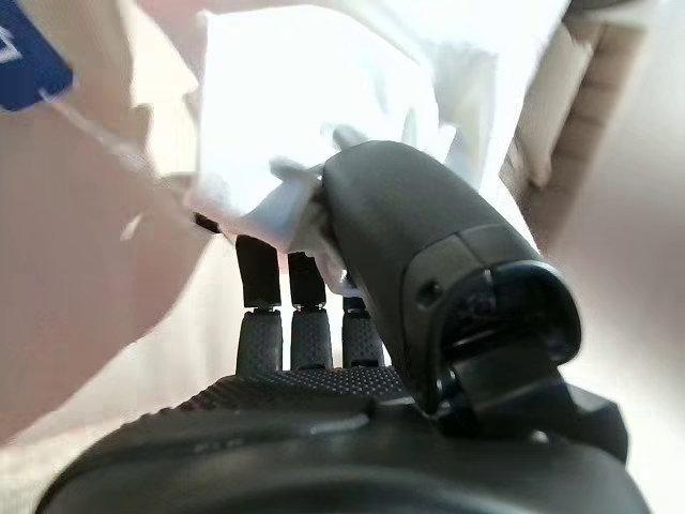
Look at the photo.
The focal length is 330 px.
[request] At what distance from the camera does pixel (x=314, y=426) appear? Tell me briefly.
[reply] From the viewpoint of this photo, pixel (x=314, y=426) is 5.2 centimetres away.
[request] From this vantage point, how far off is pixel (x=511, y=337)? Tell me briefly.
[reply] The distance from the camera to pixel (x=511, y=337) is 5.5 centimetres.
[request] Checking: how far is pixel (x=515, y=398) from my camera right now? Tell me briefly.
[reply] The distance between the lens and pixel (x=515, y=398) is 4.8 centimetres.
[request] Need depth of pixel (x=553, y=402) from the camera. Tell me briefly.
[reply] Relative to the camera, pixel (x=553, y=402) sits at a depth of 4.9 centimetres.
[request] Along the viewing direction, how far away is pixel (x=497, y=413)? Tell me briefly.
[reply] Pixel (x=497, y=413) has a depth from the camera of 4.8 centimetres.
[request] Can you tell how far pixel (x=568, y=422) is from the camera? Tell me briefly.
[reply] The range from the camera to pixel (x=568, y=422) is 5.0 centimetres.
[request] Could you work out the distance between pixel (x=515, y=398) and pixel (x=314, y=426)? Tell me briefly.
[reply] From pixel (x=515, y=398) to pixel (x=314, y=426) it is 3.1 centimetres.
